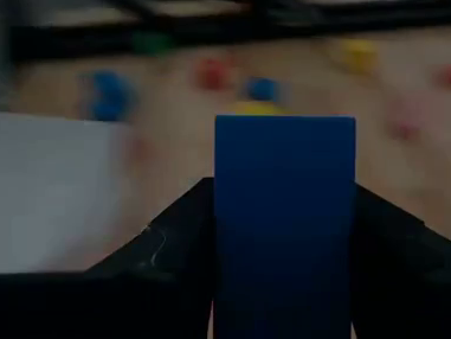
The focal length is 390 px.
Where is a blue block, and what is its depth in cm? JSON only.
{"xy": [284, 155], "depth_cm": 8.5}
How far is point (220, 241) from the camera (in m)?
0.09
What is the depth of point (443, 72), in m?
0.50
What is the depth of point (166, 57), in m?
0.56
